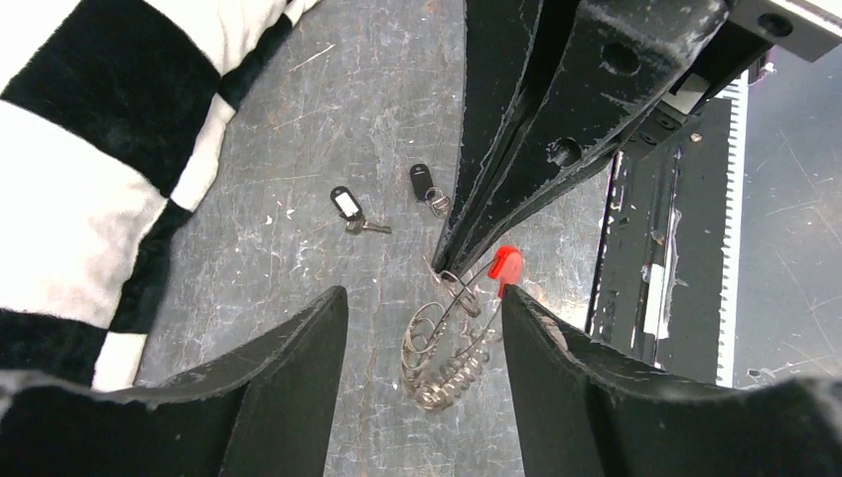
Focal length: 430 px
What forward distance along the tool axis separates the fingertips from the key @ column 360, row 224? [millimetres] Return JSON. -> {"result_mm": 229}
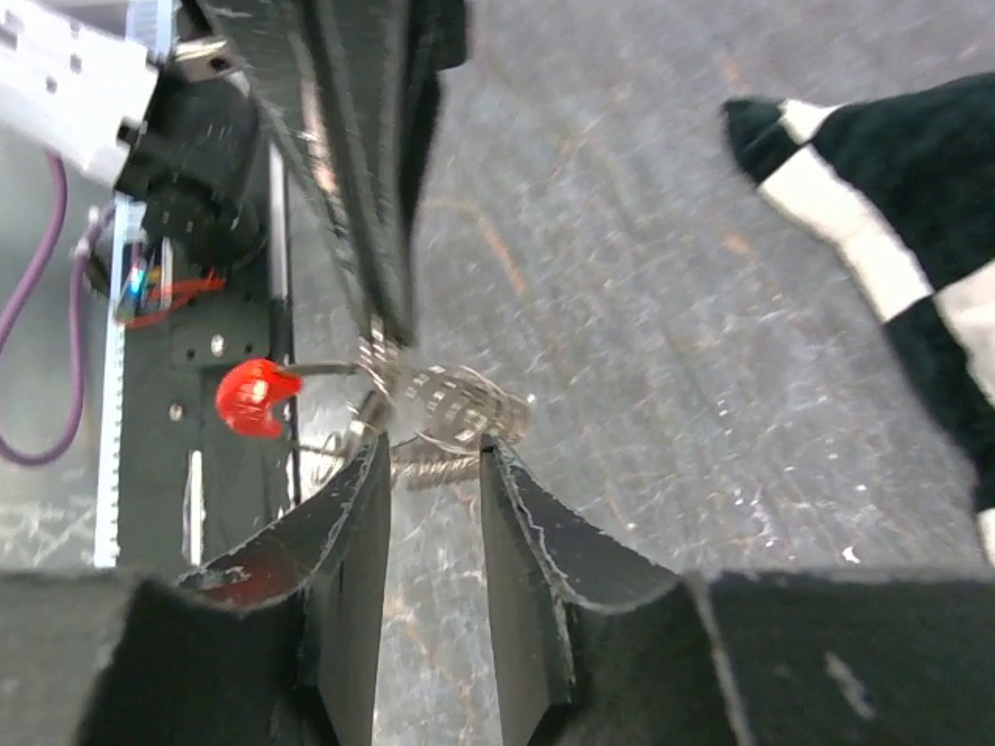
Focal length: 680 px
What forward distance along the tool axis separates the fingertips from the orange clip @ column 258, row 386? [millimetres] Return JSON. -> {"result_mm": 37}
